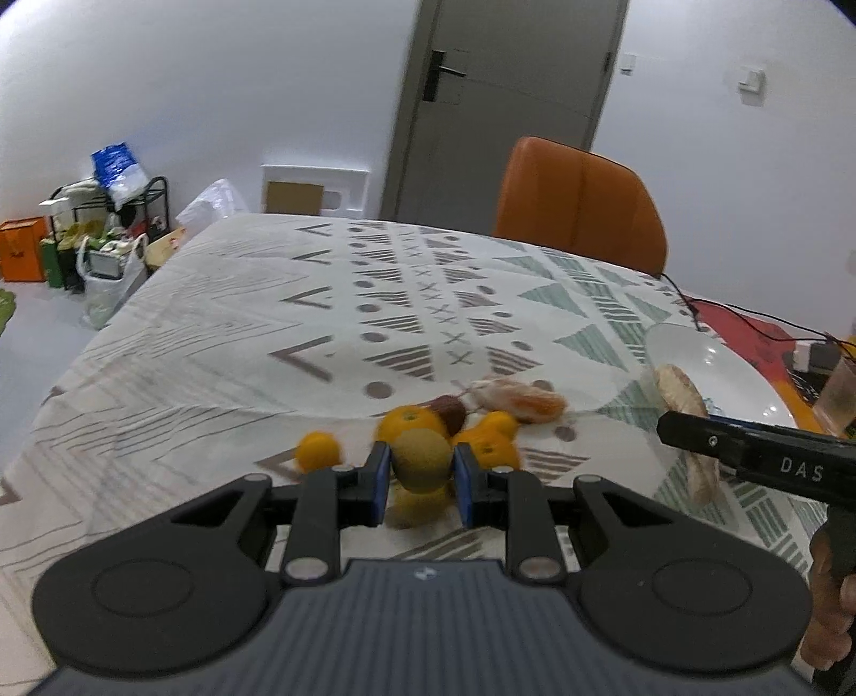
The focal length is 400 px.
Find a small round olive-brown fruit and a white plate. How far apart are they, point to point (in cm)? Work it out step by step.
Small round olive-brown fruit: pixel (420, 453), depth ≈ 14.2 cm
White plate: pixel (732, 387), depth ≈ 33.4 cm
Offset in the image plane ≈ 33.4 cm
Depth offset = 33.4 - 14.2 = 19.2 cm
Straight-line distance = √(offset in the image plane² + depth offset²) = √(33.4² + 19.2²) = 38.5 cm
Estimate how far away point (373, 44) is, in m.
1.203
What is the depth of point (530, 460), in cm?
23.8
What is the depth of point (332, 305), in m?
0.325
